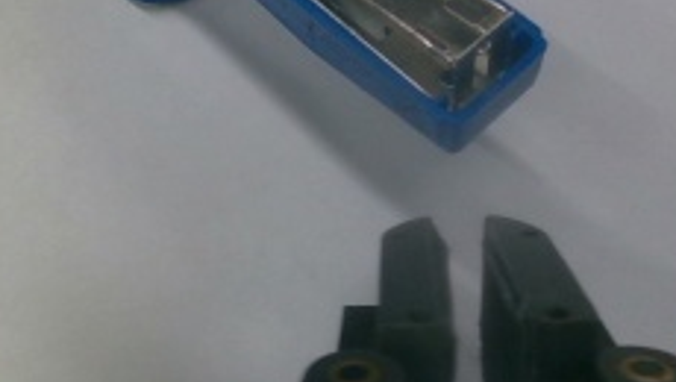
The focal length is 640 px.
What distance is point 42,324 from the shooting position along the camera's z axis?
13.0 centimetres

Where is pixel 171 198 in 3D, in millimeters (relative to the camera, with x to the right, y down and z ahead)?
(-34, 2, 138)

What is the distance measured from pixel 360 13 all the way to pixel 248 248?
52 millimetres

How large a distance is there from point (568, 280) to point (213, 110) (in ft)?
0.302

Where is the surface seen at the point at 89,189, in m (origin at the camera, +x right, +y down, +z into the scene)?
(-0.052, 0.000, 0.141)

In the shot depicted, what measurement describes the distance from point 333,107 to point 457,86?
4.4 cm

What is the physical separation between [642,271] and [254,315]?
3.02 inches

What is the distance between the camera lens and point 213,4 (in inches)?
6.18

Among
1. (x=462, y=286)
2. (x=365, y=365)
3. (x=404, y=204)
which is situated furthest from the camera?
(x=404, y=204)

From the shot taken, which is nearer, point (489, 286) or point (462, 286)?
point (489, 286)

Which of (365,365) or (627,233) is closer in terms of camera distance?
(365,365)

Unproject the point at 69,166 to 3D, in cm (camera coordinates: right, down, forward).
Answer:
(-5.7, -0.5, 14.4)

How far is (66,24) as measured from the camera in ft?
0.522

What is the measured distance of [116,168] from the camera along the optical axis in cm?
14.2

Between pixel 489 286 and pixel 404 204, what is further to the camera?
pixel 404 204

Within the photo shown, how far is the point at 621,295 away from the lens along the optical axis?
11.8cm

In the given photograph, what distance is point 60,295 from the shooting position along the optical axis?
0.132 meters

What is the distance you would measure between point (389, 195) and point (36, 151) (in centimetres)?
7.8

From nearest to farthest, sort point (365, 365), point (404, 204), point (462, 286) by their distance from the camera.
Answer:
point (365, 365)
point (462, 286)
point (404, 204)

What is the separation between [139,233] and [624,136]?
0.340 feet

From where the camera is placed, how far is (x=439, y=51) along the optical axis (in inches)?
4.07

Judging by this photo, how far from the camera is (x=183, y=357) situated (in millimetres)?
124

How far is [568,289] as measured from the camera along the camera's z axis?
0.078 m
